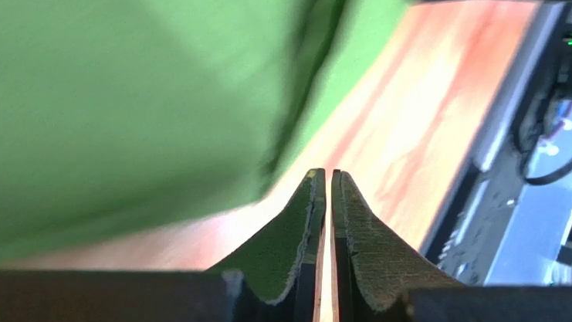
For the log: distance between the spot at pixel (349,109) and the spot at pixel (104,133)?
A) 21 centimeters
B) 10 centimeters
B) 10 centimeters
Is distance camera to the spot at pixel (349,109) smaller than 9 centimeters?
A) No
B) Yes
A) No
From where this photo was taken, how far away is the spot at pixel (77,262)?
A) 6 centimeters
B) 12 centimeters
B) 12 centimeters
What's the distance from my viewpoint to the spot at pixel (86,4)?
A) 44 centimeters
B) 21 centimeters
C) 10 centimeters
D) 91 centimeters
C) 10 centimeters
From the camera's point of view, which is nearer: the spot at pixel (560,192) or the spot at pixel (104,133)?
A) the spot at pixel (104,133)
B) the spot at pixel (560,192)
A) the spot at pixel (104,133)
